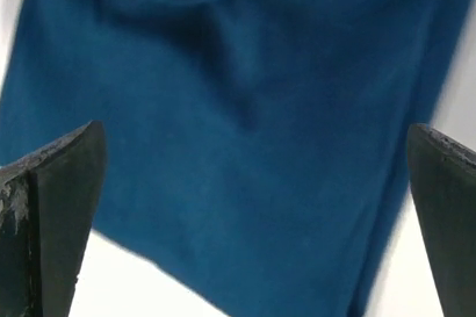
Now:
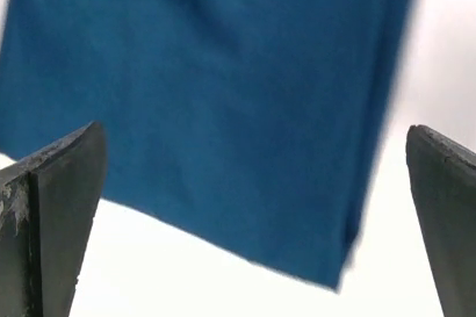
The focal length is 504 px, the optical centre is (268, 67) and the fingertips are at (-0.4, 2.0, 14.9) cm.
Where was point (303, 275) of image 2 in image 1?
out of view
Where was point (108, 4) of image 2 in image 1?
[119, 43]
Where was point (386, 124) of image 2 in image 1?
[402, 211]
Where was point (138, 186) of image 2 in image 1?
[141, 233]
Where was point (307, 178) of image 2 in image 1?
[314, 257]
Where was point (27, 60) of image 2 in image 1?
[33, 89]
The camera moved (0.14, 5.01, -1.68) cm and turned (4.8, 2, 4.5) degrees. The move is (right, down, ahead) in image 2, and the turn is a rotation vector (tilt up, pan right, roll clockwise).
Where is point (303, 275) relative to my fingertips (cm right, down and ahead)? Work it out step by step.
Same point in image 1: out of view, so can't triangulate
Depth by eye ≈ 23.2 cm
Right of the camera = (x - centre x) × depth / focal length = (303 - 268) × 23.2 / 504 = 1.6 cm
Down from the camera = (y - centre y) × depth / focal length = (275 - 67) × 23.2 / 504 = 9.6 cm
From the fingertips = (right, down, depth) - fingertips = (1.6, 9.6, 23.2) - (-0.4, 2.0, 14.9) = (2.0, 7.6, 8.3) cm
If I closed now, would that point be between the fingertips? no
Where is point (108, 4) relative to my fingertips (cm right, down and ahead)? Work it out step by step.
Same point in image 1: (119, 43)
Lens distortion: small
Corrected for the turn = (119, 43) rotated by (-4.8, -2, -4.5) degrees = (100, 98)
Disparity in y = 98 - 4 = 94 px
Pixels from centre = 98 - 67 = 31 px
Depth = (focal length × move down - pixels from centre × move ahead) / disparity = (504 × 5.01 - 31 × (-1.68)) / 94 = (2525.04 - (-52.08)) / 94 = 2577.12 / 94 = 27.4 cm
Right of the camera = (x - centre x) × depth / focal length = (108 - 268) × 27.4 / 504 = -8.7 cm
Down from the camera = (y - centre y) × depth / focal length = (4 - 67) × 27.4 / 504 = -3.4 cm
From the fingertips = (right, down, depth) - fingertips = (-8.7, -3.4, 27.4) - (-0.4, 2.0, 14.9) = (-8.3, -5.4, 12.5) cm
If I closed now, would that point be between the fingertips? no
